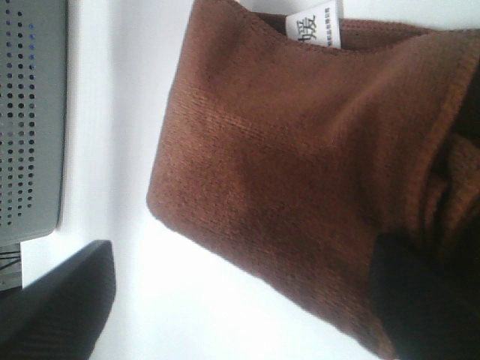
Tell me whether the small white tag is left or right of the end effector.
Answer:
right
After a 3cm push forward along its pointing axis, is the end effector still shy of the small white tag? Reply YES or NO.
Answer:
YES
